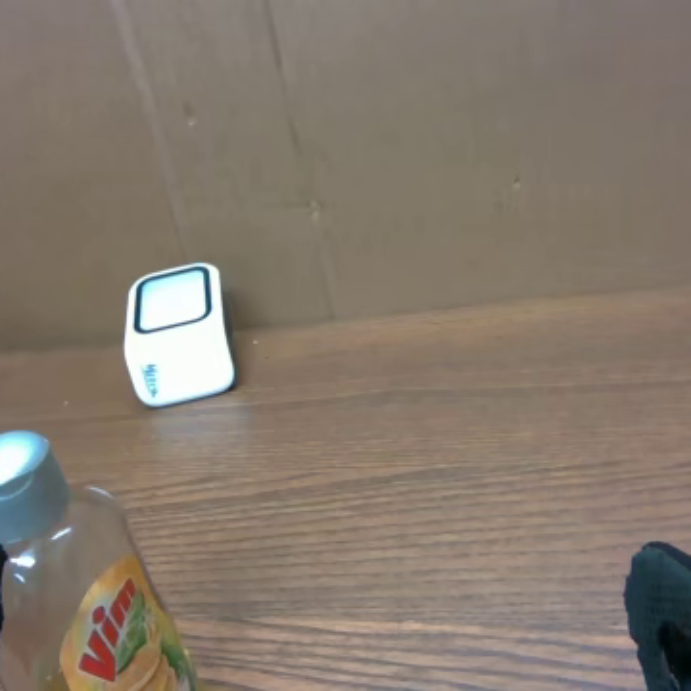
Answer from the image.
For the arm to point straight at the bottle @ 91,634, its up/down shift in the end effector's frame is 104 mm down.
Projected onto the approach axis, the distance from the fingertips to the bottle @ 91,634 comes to 76 mm.
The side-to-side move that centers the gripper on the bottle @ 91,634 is 81 mm to the left.
